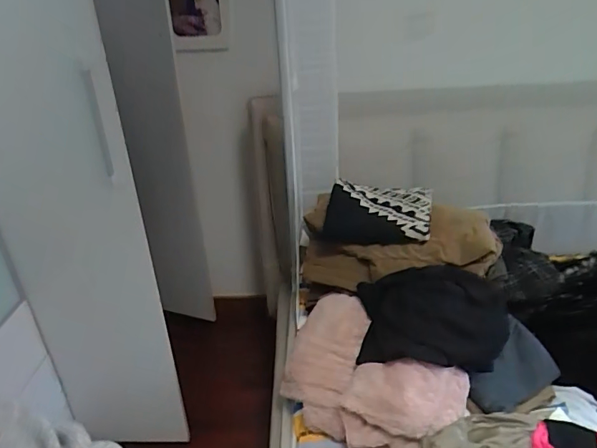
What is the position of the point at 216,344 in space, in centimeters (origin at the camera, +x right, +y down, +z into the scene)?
(-36.5, 53.7, 208.0)

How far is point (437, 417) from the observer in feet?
3.384

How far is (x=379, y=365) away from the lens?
110.0 centimetres

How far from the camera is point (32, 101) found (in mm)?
1027

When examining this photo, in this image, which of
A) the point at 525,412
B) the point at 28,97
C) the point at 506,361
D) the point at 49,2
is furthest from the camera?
the point at 506,361

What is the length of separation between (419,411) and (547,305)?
582 mm

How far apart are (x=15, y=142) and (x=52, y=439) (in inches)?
37.73

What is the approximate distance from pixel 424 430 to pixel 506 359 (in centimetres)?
41.0

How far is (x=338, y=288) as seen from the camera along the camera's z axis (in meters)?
1.353

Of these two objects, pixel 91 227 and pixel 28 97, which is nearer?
pixel 28 97

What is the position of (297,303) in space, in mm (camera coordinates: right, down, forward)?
(-4, 281, 1643)

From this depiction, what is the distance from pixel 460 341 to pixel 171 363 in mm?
827

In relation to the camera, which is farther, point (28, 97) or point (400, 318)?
point (400, 318)

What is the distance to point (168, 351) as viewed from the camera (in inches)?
55.23

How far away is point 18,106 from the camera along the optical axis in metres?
1.036

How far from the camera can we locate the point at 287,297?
1.839 metres

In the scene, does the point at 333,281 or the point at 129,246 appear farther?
the point at 333,281

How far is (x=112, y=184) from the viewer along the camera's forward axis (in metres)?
1.096

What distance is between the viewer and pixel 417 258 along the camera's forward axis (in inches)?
50.28

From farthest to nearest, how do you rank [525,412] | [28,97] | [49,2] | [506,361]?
[506,361] → [525,412] → [28,97] → [49,2]

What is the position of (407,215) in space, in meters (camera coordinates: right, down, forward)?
(0.313, -0.024, 1.341)

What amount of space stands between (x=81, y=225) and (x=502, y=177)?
1334mm

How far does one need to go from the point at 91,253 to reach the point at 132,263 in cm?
10.9
